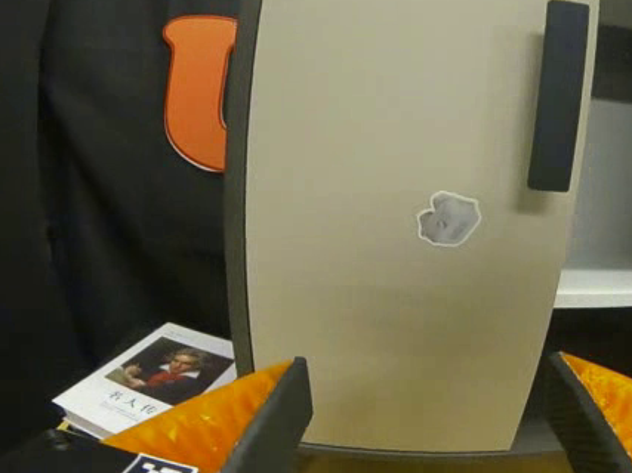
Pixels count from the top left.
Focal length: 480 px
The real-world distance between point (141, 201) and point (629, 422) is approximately 749 mm.
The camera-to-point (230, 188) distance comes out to 324 mm.
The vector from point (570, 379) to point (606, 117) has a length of 507 mm.
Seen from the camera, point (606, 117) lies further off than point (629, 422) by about 393 mm.
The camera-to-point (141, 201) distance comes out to 738 mm.
